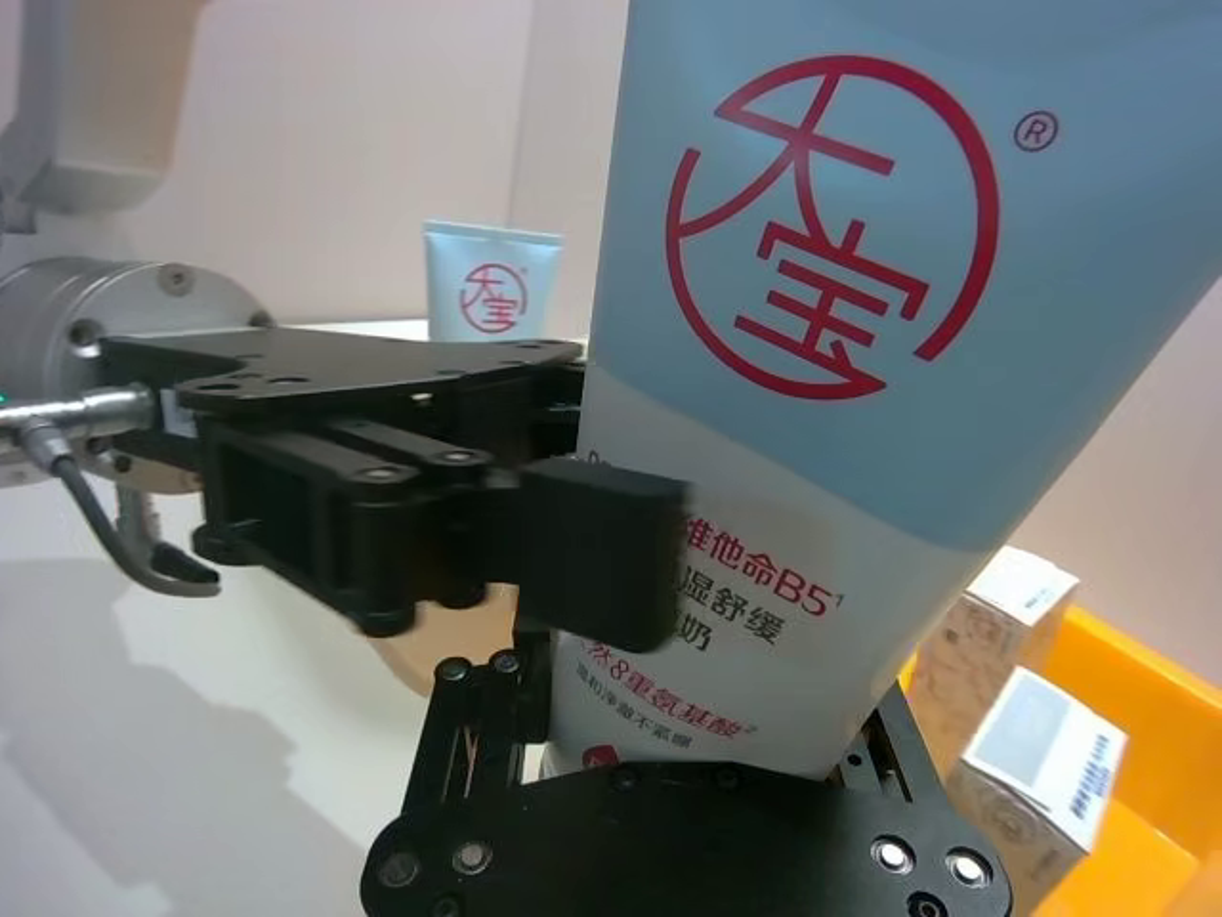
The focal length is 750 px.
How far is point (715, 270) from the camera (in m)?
0.085
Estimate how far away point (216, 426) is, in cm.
10.0
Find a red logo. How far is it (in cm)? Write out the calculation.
Position in the image: (799, 342)
Endpoints: (833, 56), (833, 398)
Size in pixels = 398 - 56 = 342 px
True size ≈ 3.5 cm
Distance from the camera = focal length * true size / size in pixels = 750 * 3.5 / 342 = 7.7 cm
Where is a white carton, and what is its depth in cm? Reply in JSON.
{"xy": [1033, 778], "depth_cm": 20.2}
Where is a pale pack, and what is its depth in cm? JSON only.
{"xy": [909, 234], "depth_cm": 7.4}
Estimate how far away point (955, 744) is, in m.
0.302
